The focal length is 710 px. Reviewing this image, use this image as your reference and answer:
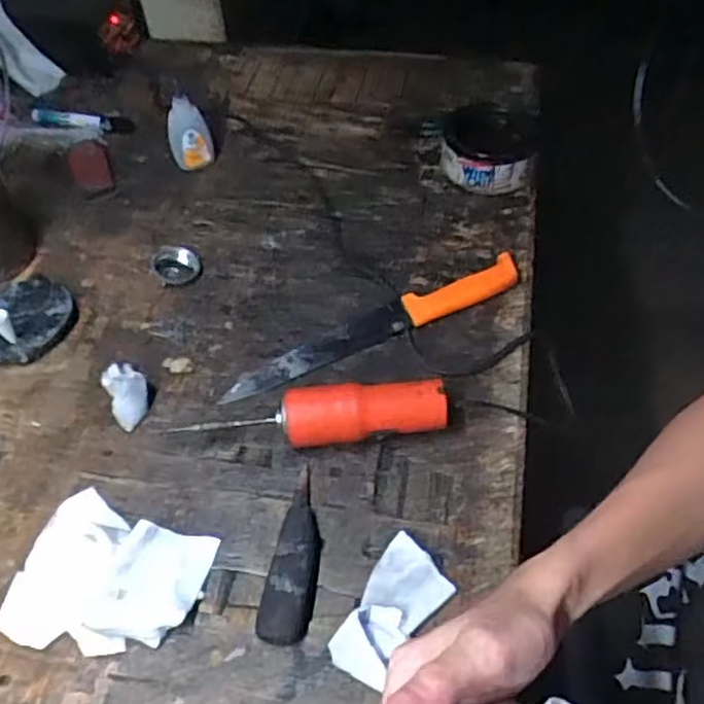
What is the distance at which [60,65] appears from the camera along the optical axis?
0.921 metres

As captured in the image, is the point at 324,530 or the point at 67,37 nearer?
the point at 324,530

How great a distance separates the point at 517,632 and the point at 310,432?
0.801ft

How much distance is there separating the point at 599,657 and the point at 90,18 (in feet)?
3.416

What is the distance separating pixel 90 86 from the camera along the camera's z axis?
91.4cm

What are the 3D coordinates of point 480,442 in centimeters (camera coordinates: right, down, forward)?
(10.3, 7.2, 56.6)

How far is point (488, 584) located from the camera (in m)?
0.494

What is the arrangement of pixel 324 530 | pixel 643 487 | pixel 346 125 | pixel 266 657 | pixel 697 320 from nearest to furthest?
pixel 643 487 → pixel 266 657 → pixel 324 530 → pixel 346 125 → pixel 697 320

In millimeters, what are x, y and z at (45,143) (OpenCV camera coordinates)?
(-363, -247, 838)

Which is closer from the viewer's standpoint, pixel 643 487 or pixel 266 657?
pixel 643 487

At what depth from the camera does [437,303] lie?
2.124 ft

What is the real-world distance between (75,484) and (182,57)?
2.035ft

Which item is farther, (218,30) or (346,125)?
(218,30)

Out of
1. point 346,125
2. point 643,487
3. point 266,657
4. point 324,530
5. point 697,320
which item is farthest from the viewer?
point 697,320

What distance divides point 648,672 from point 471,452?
0.199 meters

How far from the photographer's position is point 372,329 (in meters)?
0.638

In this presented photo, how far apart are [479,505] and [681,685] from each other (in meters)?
0.183

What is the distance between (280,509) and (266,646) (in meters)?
0.100

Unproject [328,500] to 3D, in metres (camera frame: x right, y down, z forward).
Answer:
(-0.018, 0.113, 0.538)

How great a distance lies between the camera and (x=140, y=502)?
1.773 ft

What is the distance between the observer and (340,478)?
550 millimetres

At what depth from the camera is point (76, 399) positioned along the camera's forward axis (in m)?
0.606

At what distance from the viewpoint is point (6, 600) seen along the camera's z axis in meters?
0.486
